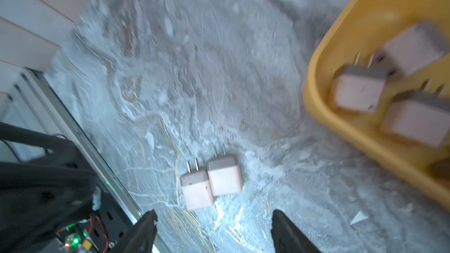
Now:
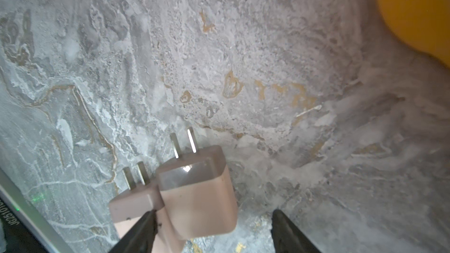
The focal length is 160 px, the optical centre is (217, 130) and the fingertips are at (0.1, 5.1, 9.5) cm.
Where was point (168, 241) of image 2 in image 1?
[208, 196]
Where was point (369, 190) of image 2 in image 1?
[304, 180]
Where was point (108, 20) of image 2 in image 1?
[184, 88]
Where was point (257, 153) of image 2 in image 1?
[254, 159]
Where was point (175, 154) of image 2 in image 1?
[215, 155]
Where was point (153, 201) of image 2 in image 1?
[204, 175]
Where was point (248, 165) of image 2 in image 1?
[249, 165]
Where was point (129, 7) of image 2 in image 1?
[196, 84]
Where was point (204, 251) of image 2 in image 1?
[223, 210]
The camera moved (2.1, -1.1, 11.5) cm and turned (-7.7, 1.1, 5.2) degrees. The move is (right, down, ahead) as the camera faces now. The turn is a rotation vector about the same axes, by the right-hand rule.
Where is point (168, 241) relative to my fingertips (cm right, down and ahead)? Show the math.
In image 1: (208, 196)
Lens distortion: small
Without the rotation = (208, 196) rotated by (7.7, -1.1, -5.2) degrees = (210, 173)
Shift in y = 173 - 241 = -68 px
Pixels from centre = 173 - 130 = 43 px
Depth = (focal length · move down - pixels from centre · move ahead) / shift = (160 · (-1.1) - 43 · 11.5) / (-68) = (-176 - 494.5) / (-68) = -670.5 / (-68) = 9.9 cm
Right of the camera ≈ -3.0 cm
Down from the camera ≈ 6.4 cm
From the fingertips = (right, down, depth) - fingertips = (-3.0, 6.4, 9.9) - (0.1, 5.1, 9.5) = (-3.1, 1.3, 0.4) cm
Is that point where the fingertips would close? maybe
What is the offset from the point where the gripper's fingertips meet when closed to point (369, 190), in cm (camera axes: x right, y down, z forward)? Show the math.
In image 1: (304, 180)
Lens distortion: small
Without the rotation = (304, 180) rotated by (7.7, -1.1, -5.2) degrees = (301, 149)
Shift in x = 301 - 369 = -68 px
Pixels from centre = 301 - 217 = 84 px
Depth = (focal length · move right - pixels from centre · move ahead) / shift = (160 · 2.1 - 84 · 11.5) / (-68) = (336 - 966) / (-68) = -630 / (-68) = 9.3 cm
Right of the camera ≈ 8.9 cm
Down from the camera ≈ 3.2 cm
From the fingertips = (right, down, depth) - fingertips = (8.9, 3.2, 9.3) - (0.1, 5.1, 9.5) = (8.8, -1.9, -0.2) cm
Is that point where the fingertips would close? no
